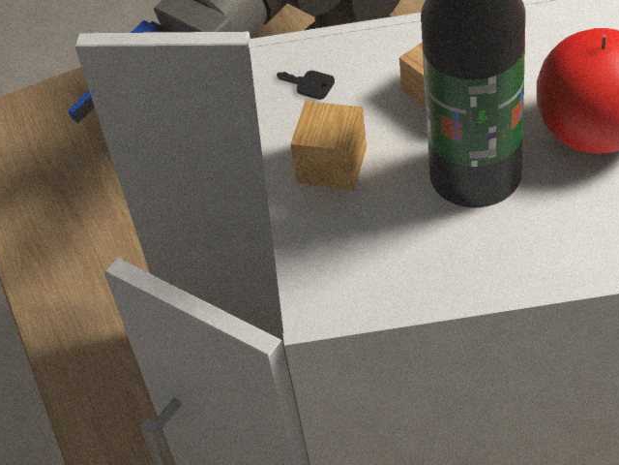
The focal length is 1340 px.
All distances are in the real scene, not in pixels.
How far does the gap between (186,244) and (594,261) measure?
0.451 m

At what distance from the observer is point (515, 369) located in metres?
0.856

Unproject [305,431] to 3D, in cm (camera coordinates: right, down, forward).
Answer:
(-0.3, 13.1, 88.5)

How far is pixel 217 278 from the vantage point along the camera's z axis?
1208mm

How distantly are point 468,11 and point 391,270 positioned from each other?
0.178 meters

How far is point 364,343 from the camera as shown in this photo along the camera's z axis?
81.4 cm

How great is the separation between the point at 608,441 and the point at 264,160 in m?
0.312

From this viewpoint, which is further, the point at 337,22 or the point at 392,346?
the point at 337,22

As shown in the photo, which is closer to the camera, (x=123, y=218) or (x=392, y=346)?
(x=392, y=346)

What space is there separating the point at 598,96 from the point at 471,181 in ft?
0.306

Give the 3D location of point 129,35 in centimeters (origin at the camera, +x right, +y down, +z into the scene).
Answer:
(-13.4, -14.6, 99.5)

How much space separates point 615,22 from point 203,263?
17.00 inches

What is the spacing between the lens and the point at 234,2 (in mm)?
1230

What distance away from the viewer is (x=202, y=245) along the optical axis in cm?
117.2

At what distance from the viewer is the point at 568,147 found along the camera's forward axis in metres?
0.881

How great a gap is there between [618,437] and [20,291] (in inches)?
25.85

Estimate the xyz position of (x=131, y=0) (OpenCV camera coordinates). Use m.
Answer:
(-0.371, -0.481, 2.792)

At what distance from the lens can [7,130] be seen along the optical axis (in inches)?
58.77

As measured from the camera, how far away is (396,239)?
0.848 meters

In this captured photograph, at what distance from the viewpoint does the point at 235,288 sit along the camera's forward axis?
3.993 feet
